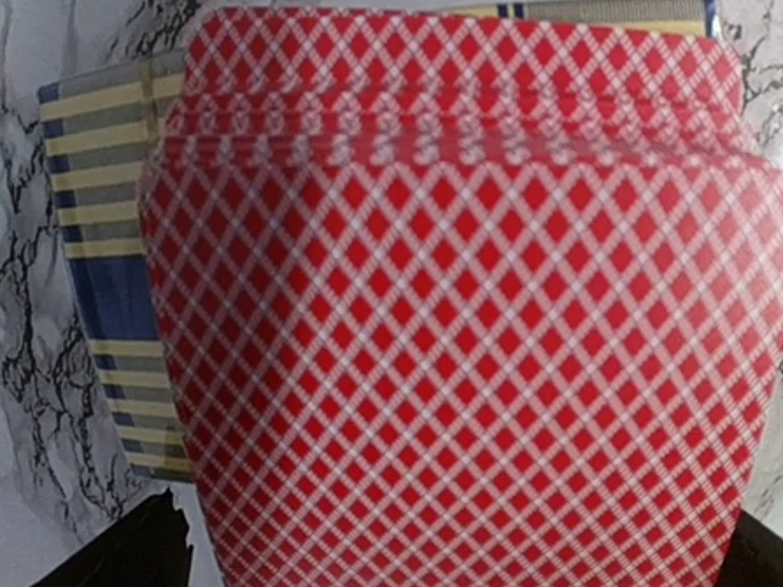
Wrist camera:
Input: In the picture, is moving to the blue-and-yellow striped card box at (102, 118) from the centre a move away from or towards the left edge?
Output: Towards
Input: If the photo were rotated 360 degrees, which side would the blue-and-yellow striped card box at (102, 118) end up on, right or left?
Output: Left
